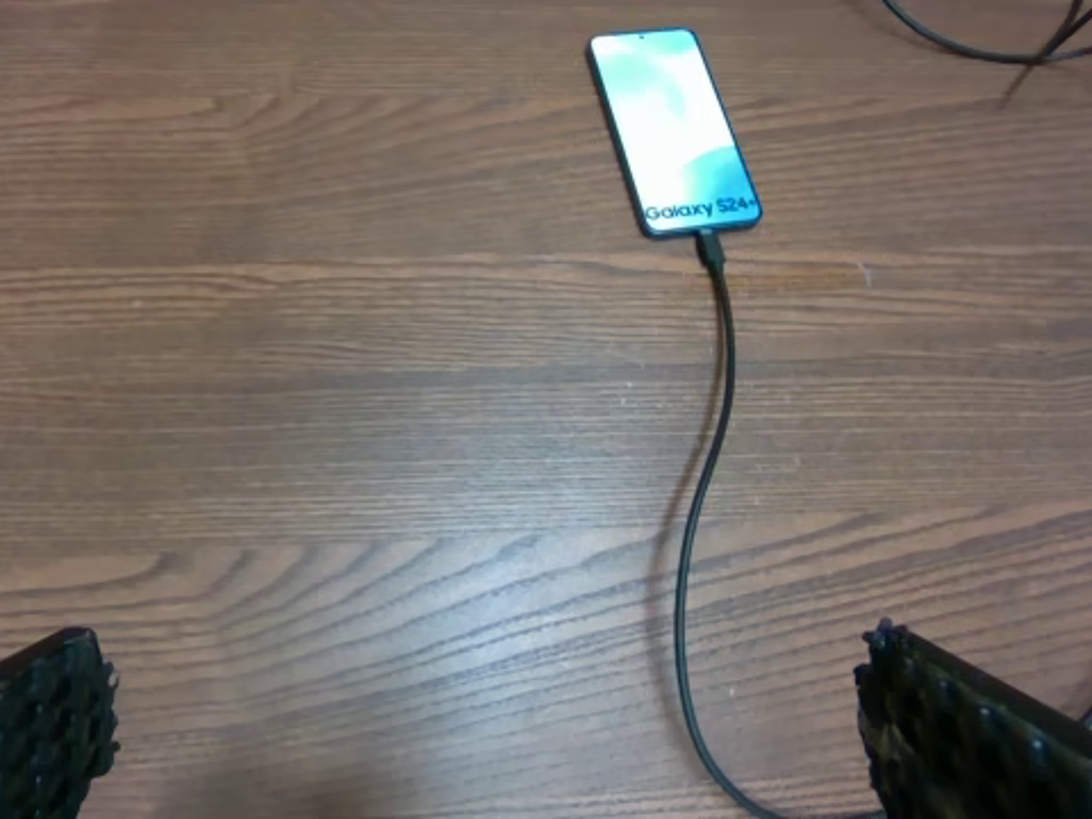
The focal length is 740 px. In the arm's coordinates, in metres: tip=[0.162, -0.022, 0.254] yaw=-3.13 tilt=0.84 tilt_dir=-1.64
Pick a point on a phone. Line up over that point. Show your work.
Phone: at (695, 192)
Going straight down, the gripper lands at: (410, 698)
Gap right in the picture ≈ 0.161 m
Gap up in the picture ≈ 0.287 m
Picture right, in the arm's axes = (cos(yaw), sin(yaw)) = (cos(-3.13), sin(-3.13)) = (-1.000, -0.012)
Picture up, in the arm's axes = (-sin(yaw), cos(yaw)) = (0.012, -1.000)
Move = gap right × picture right + gap up × picture up = 0.161 × (-1.000, -0.012) + 0.287 × (0.012, -1.000) = (-0.158, -0.289) m
Target = tip + move = (0.162, -0.022) + (-0.158, -0.289) = (0.004, -0.311) m
Length of the move = √((-0.158)² + (-0.289)²) = 0.329 m
Lined up to begin with (within 0.02 m)? 0.329 ≥ 0.02, so no
